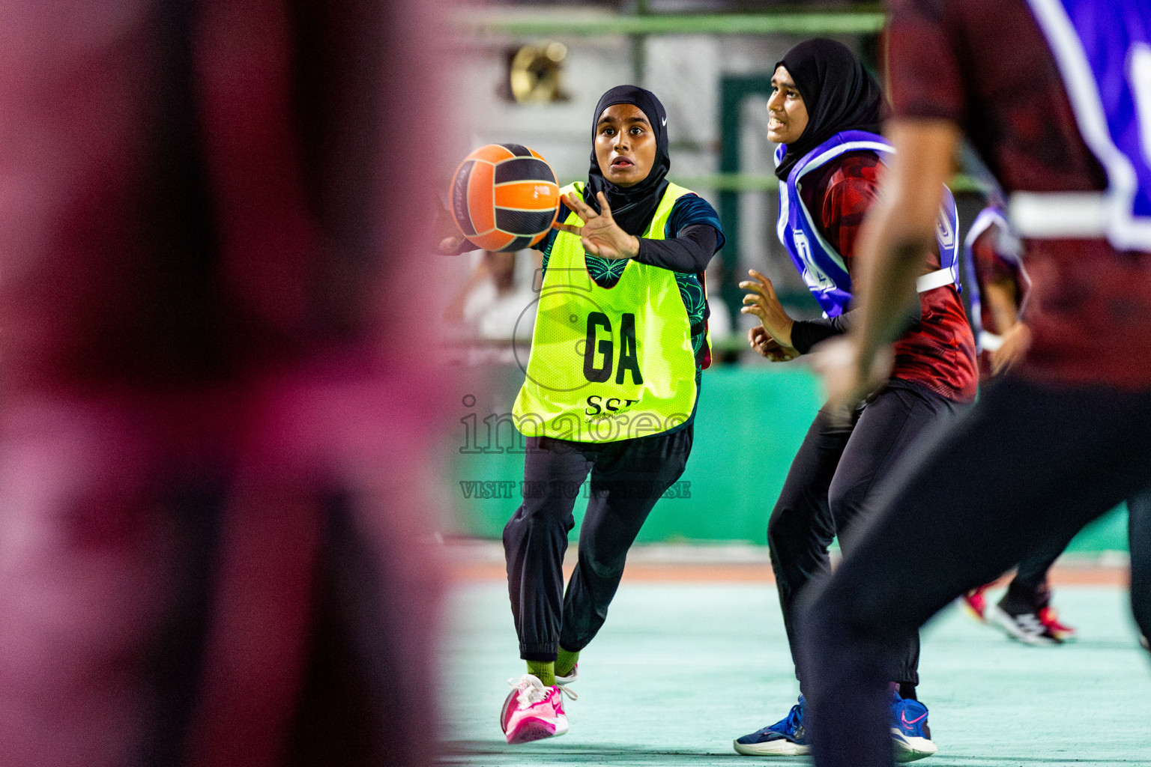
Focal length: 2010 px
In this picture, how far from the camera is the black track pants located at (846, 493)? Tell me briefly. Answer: Somewhere near 4.37 meters.
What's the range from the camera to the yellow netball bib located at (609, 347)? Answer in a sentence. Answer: It's 4.82 meters away.
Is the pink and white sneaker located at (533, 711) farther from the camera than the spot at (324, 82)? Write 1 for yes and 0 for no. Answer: 1
